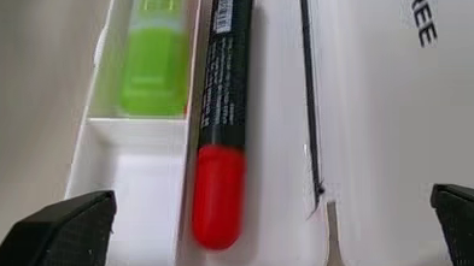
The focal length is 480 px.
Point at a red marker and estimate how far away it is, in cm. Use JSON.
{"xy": [218, 182], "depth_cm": 16.3}
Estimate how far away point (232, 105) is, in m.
0.18
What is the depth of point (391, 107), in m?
0.15
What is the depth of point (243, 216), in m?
0.17
